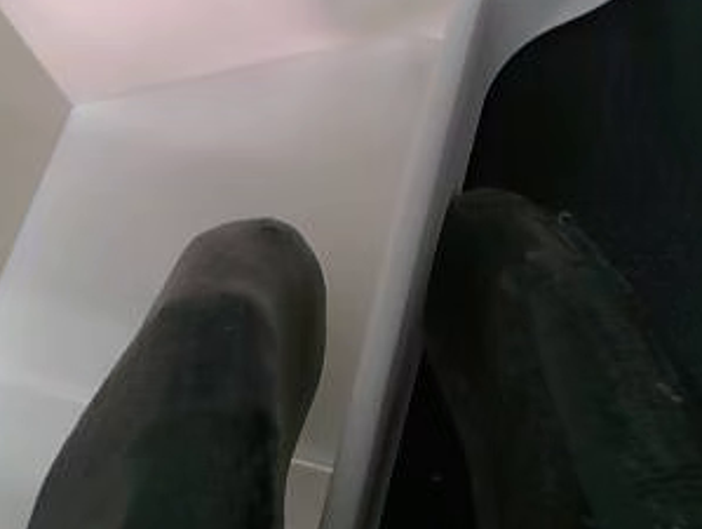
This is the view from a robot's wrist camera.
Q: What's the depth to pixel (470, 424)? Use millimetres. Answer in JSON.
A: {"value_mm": 79}
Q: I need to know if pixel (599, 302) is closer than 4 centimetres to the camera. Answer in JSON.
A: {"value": false}
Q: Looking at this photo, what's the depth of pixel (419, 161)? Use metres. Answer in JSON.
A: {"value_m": 0.086}
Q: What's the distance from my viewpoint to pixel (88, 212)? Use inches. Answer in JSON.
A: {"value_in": 5.6}
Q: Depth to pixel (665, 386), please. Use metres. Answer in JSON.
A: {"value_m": 0.066}
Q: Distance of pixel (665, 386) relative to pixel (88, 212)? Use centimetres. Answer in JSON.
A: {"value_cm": 9.9}
